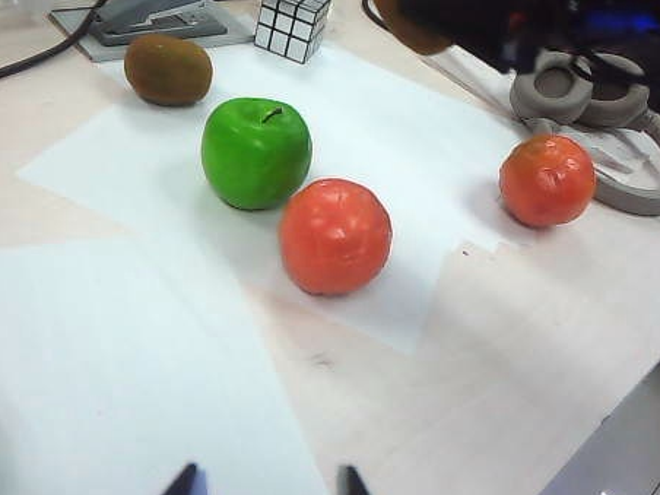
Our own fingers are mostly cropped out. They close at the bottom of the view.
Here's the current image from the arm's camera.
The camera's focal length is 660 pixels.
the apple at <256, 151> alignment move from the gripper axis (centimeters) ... 4.8 left, then 10.4 down
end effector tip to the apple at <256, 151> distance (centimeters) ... 36.7
